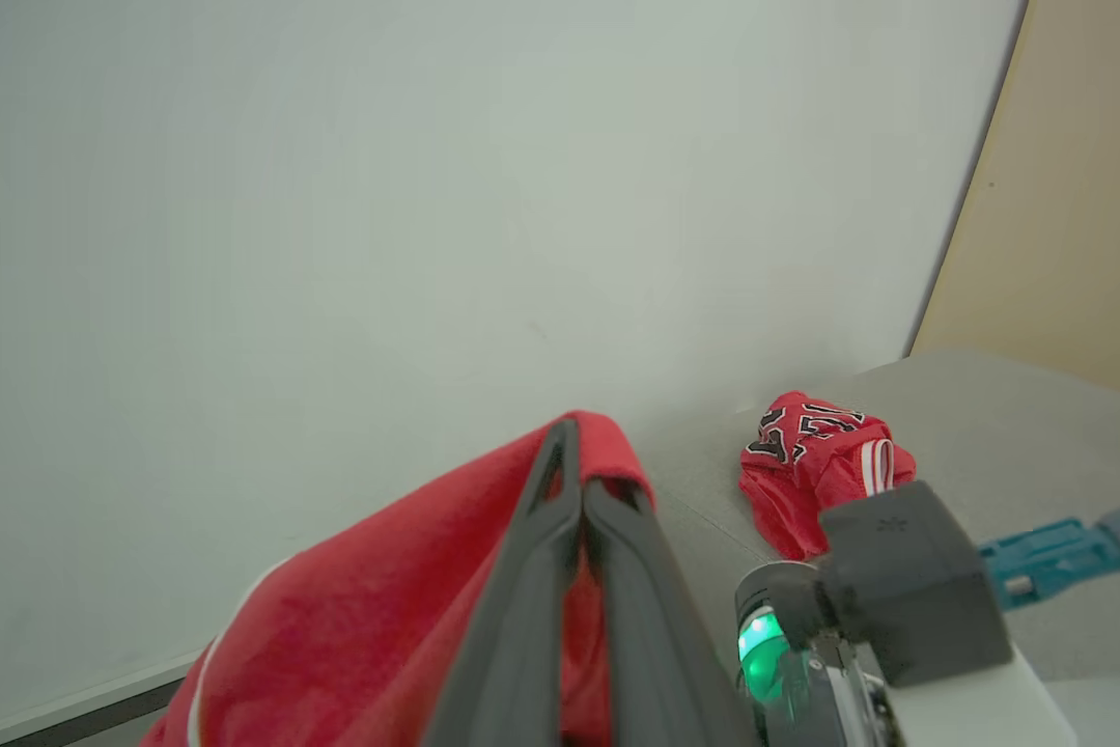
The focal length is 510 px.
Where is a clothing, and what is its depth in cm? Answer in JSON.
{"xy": [823, 460], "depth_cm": 48.9}
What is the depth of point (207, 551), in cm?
58.2
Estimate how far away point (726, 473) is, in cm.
60.1
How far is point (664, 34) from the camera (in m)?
0.683
